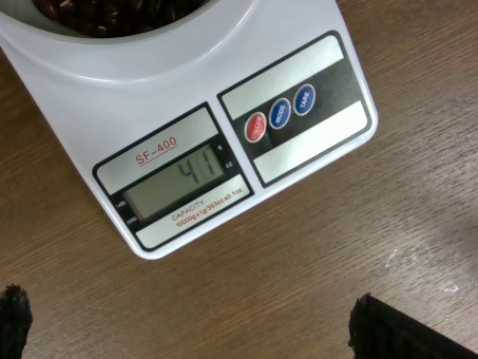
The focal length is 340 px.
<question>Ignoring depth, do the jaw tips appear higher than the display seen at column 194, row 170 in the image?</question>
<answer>no</answer>
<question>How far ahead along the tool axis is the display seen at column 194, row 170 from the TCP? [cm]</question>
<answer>9.5 centimeters</answer>
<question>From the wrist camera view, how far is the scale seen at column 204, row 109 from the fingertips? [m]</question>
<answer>0.107 meters</answer>
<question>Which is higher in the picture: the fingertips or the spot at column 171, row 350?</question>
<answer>the fingertips</answer>
